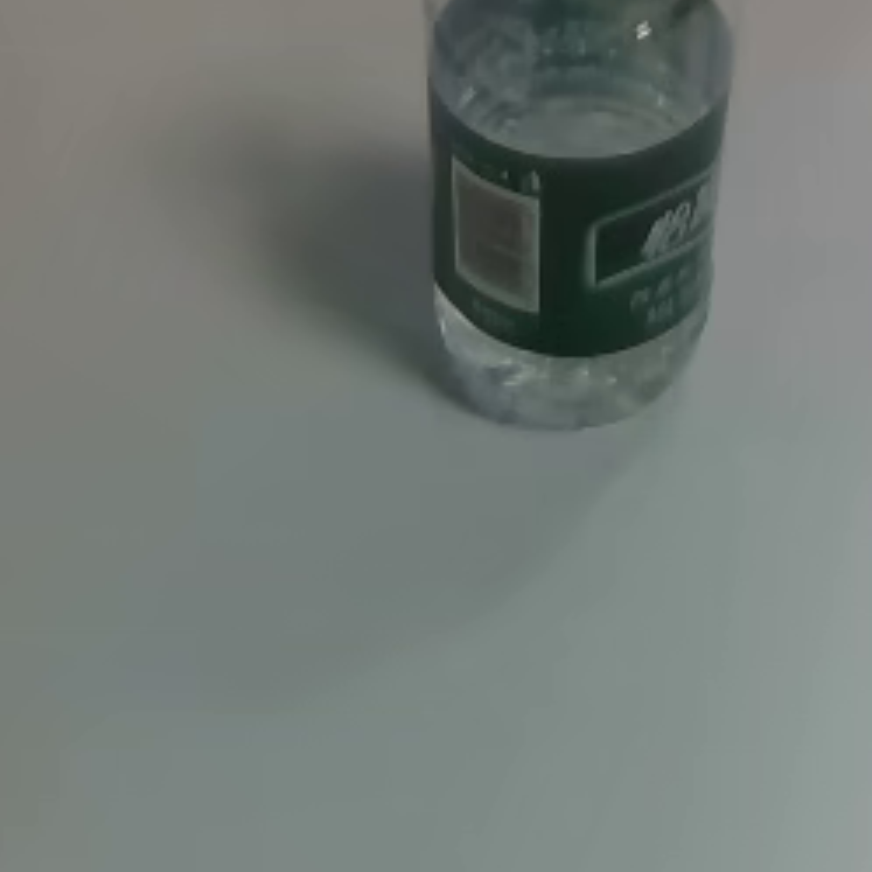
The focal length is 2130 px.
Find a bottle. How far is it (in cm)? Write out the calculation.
Location: (579, 208)
Opposite edges: (428, 141), (719, 141)
Span in pixels = 719 − 428 = 291 px
True span ≈ 4.9 cm
Depth = focal length × true span / span in pixels = 2130 × 4.9 / 291 = 35.9 cm
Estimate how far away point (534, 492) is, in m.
0.405
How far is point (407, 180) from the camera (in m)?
0.458
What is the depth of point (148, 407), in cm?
41.5
